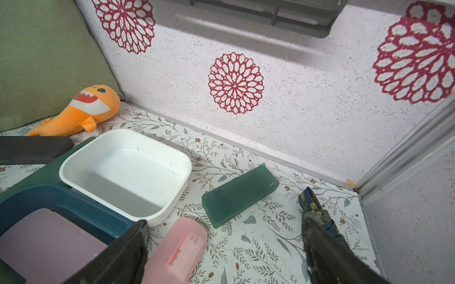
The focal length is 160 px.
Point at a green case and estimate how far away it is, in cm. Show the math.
Location: (240, 199)
Opposite edges: (206, 213), (274, 176)
Apparent size = sqrt((274 - 206)^2 + (213 - 176)^2) = 77 px
Real size ≈ 19.8 cm
Depth = focal length * real size / apparent size = 160 * 19.8 / 77 = 41.1 cm
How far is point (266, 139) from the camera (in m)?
0.533
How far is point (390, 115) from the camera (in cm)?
37.7
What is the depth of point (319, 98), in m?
0.411
